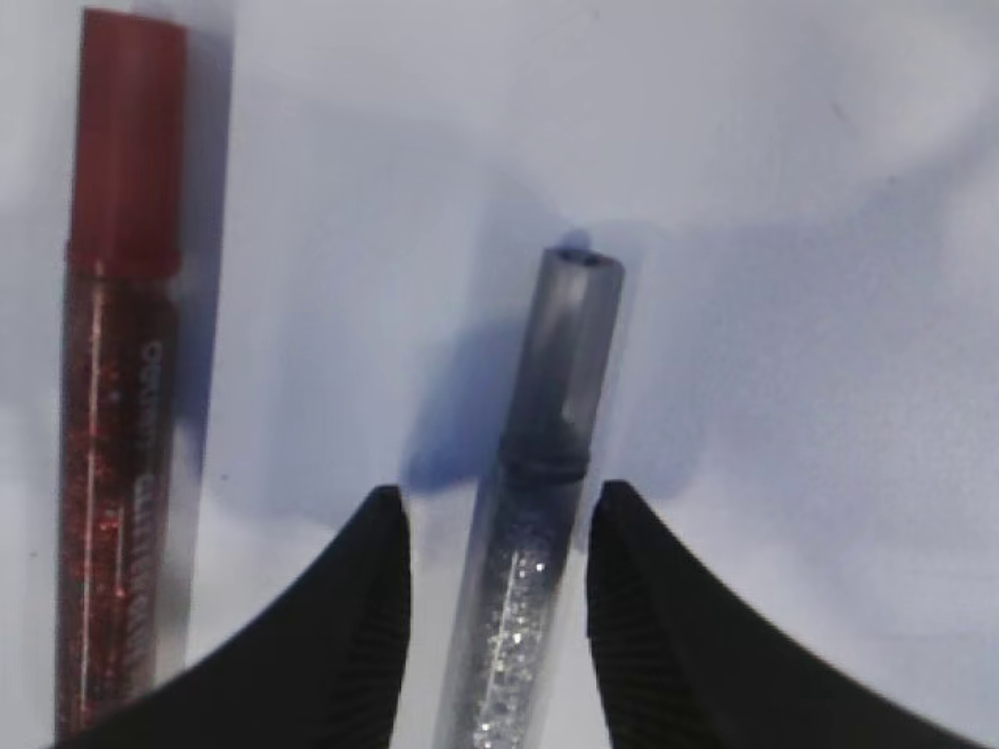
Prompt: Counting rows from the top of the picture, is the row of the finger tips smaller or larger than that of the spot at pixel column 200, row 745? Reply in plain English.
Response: The row number is smaller for the finger tips.

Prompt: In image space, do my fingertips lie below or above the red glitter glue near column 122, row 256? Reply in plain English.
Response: The fingertips appear below the red glitter glue near column 122, row 256 in the shot.

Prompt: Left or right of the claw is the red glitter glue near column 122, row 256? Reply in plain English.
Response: Left.

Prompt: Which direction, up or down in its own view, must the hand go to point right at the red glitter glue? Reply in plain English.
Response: Up, as the camera sees it.

